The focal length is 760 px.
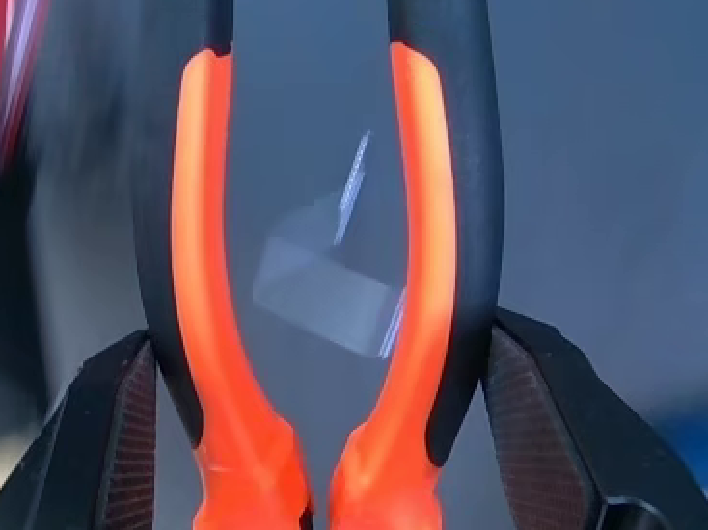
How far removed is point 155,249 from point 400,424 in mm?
50

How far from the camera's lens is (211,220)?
12.4 cm

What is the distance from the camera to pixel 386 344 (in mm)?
269

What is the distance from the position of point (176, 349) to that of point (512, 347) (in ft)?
0.177

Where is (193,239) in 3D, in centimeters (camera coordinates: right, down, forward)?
(-2.6, -0.4, 12.2)

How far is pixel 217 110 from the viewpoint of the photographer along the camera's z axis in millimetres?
122

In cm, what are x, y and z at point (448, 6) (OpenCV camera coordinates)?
(1.4, -3.9, 11.7)

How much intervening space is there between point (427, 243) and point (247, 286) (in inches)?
6.55

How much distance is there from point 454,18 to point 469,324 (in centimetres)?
4.8

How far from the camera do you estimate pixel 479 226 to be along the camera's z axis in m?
0.127

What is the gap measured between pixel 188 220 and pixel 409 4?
0.048 metres

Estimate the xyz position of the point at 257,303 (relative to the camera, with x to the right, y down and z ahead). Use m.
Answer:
(-0.037, 0.015, 0.288)

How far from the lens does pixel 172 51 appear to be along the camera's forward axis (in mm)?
119

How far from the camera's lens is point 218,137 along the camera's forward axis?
0.123 m

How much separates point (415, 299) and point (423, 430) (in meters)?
0.022

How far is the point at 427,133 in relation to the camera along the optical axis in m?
0.123

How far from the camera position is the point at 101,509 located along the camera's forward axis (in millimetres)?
89

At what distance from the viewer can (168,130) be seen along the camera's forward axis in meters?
0.120
